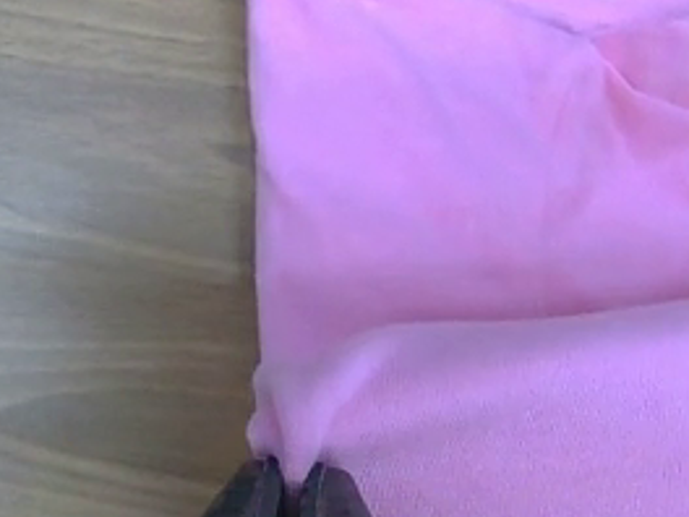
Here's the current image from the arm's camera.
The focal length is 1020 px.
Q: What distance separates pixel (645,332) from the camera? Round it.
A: Approx. 16 cm.
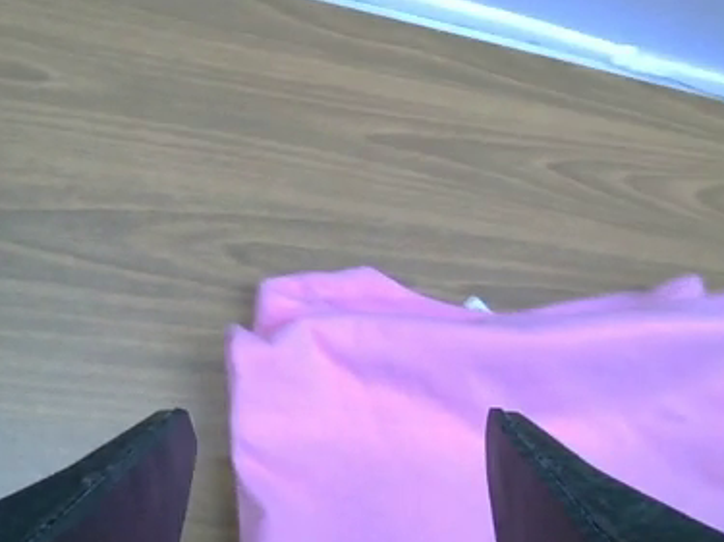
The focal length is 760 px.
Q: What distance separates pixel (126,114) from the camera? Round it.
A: Approx. 35 cm.
